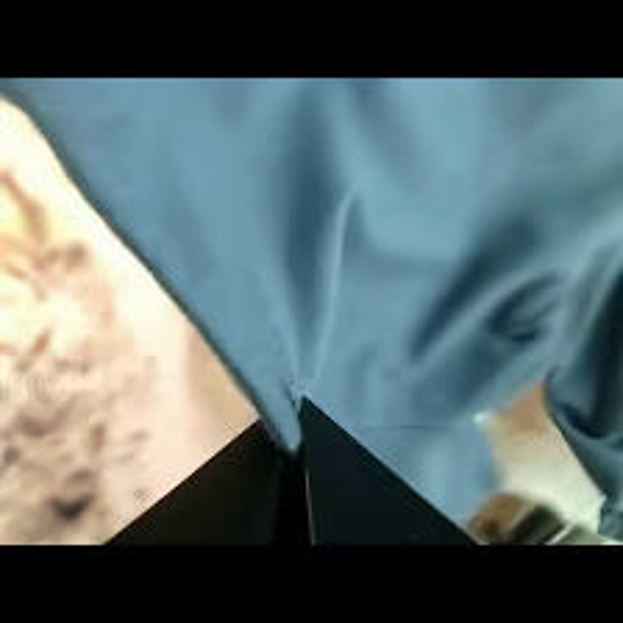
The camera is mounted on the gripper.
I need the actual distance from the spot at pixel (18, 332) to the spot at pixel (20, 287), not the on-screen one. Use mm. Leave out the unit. 12
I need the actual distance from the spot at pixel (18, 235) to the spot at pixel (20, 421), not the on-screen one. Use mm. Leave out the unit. 52
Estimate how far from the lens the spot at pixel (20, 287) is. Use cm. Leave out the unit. 17.1
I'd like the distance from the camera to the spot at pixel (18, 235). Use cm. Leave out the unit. 16.6
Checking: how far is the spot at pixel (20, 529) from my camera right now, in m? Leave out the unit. 0.192
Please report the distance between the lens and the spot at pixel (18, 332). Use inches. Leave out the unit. 6.8
